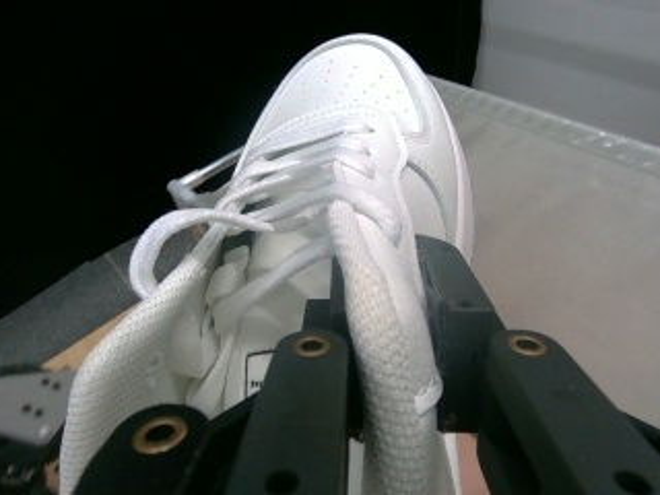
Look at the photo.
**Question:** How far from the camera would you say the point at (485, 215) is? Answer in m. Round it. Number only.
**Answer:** 0.30

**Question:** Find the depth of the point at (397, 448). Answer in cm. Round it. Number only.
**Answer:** 7

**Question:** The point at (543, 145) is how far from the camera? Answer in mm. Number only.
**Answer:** 343

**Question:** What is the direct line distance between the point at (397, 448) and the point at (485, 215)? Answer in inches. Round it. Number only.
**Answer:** 10

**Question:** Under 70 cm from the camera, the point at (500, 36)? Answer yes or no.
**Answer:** No.

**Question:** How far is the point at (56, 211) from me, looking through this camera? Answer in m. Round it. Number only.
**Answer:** 1.29

